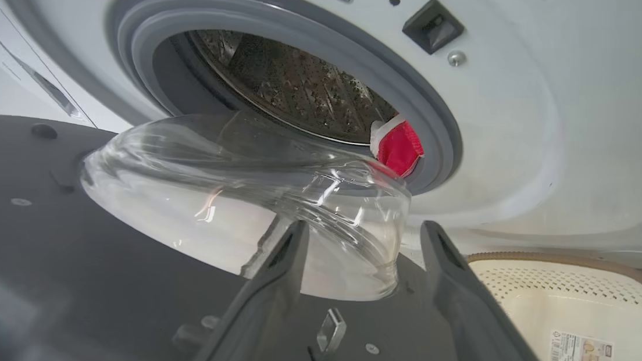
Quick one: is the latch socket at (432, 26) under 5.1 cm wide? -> Yes.
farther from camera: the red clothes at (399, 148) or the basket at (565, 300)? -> The basket.
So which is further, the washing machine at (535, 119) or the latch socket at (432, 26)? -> The washing machine.
